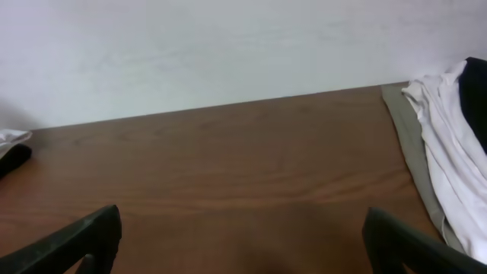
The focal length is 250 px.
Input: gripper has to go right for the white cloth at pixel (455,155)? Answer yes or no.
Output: yes
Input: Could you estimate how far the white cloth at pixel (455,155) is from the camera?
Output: 0.302m
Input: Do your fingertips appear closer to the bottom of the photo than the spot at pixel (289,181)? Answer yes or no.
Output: yes
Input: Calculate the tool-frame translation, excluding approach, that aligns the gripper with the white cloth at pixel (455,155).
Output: 0.264m to the right, 0.076m down
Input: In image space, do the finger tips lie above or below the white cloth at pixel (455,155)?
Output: below
